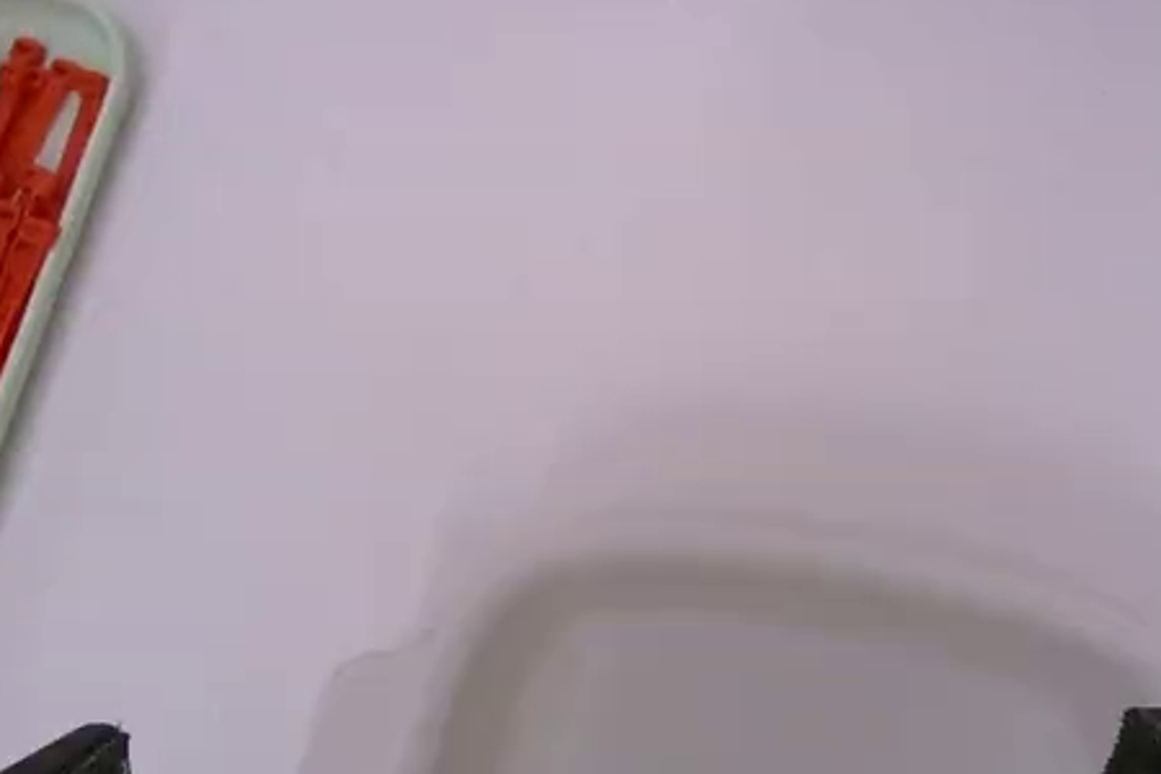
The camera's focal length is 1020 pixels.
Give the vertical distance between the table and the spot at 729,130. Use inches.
0

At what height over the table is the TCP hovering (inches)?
7

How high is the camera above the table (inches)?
11

